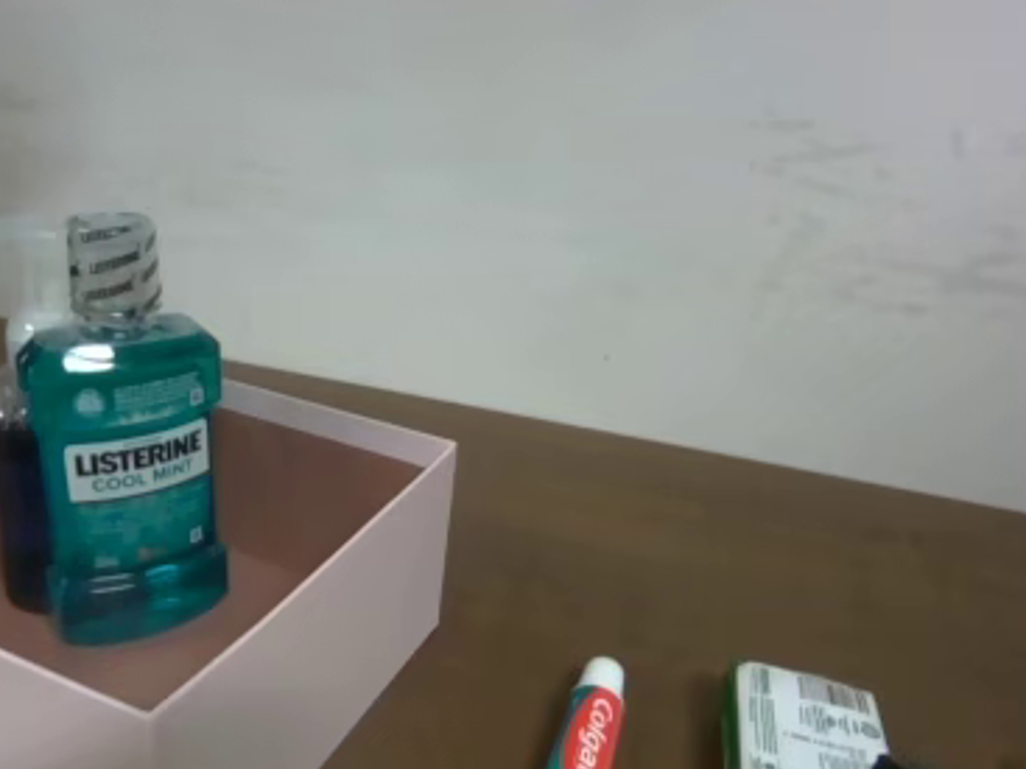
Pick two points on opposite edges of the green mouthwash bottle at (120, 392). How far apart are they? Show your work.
True size ~ 16.9 cm
Opposite edges: (114, 213), (130, 638)
Apparent size = sqrt((130 - 114)**2 + (638 - 213)**2) = 425 px
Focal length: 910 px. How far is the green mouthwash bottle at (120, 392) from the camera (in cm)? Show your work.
Distance from the camera = focal length * true size / apparent size = 910 * 16.9 / 425 = 36.2 cm
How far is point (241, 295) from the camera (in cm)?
67.4
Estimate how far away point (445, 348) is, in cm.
63.8
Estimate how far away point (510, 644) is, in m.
0.408
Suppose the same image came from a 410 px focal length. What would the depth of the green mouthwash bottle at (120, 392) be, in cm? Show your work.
Distance from the camera = focal length * true size / apparent size = 410 * 16.9 / 425 = 16.3 cm
